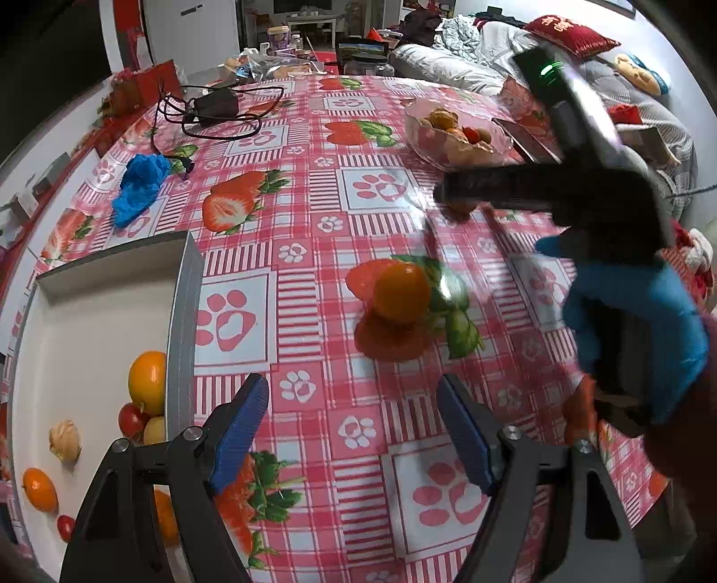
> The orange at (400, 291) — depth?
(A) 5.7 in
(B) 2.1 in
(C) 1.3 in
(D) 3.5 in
(A)
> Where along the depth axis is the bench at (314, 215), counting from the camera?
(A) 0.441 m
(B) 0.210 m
(B)
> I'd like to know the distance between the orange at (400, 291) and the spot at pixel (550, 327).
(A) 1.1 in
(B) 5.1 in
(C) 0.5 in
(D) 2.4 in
(B)
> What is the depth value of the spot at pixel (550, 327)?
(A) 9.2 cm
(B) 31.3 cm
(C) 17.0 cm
(C)
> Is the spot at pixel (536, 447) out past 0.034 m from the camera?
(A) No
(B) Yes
(B)
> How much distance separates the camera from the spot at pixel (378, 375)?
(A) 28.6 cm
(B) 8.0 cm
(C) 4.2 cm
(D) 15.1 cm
(D)
